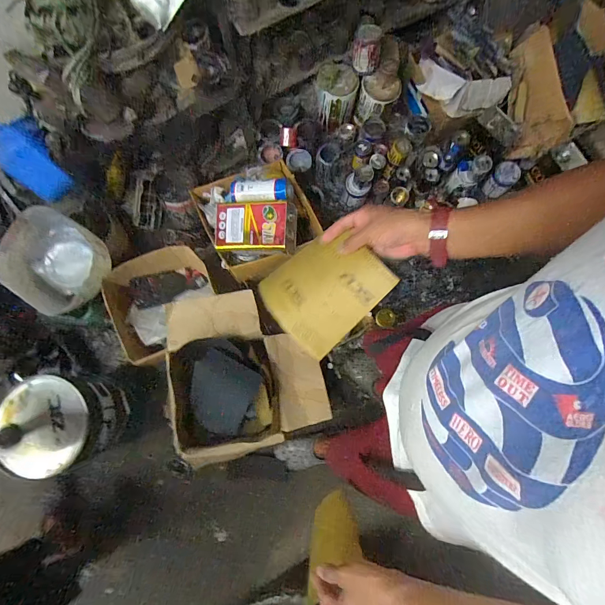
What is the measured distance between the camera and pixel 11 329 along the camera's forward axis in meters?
1.225

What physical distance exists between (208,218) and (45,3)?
69.0 centimetres

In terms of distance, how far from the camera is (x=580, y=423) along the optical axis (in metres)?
0.211

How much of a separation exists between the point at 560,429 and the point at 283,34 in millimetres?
1421

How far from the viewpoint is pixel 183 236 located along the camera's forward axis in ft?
4.999

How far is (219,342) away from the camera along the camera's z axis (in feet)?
3.950

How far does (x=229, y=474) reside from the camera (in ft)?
4.260

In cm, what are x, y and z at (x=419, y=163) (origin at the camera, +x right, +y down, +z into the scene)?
(48.2, -57.2, 142.6)

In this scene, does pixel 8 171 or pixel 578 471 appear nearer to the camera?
pixel 578 471

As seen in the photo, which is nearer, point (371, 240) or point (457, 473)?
point (457, 473)

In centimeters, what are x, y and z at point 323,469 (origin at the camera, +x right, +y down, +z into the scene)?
(7.7, 61.0, 126.7)

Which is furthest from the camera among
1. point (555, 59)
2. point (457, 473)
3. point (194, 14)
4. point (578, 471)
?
point (555, 59)

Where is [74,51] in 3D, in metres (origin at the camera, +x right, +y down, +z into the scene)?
(-0.668, -0.734, 1.012)

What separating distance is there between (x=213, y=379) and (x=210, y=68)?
1039 millimetres

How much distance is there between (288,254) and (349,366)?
0.520 meters

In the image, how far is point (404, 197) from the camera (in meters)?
1.451

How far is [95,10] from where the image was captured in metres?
0.965

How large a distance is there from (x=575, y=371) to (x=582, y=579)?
114 millimetres

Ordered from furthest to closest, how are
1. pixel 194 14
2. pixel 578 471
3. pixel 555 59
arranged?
1. pixel 555 59
2. pixel 194 14
3. pixel 578 471

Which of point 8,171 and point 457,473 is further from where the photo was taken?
point 8,171

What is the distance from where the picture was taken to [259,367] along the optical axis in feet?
3.920

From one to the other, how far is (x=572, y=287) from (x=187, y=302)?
45.14 inches

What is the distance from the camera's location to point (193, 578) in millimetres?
1219
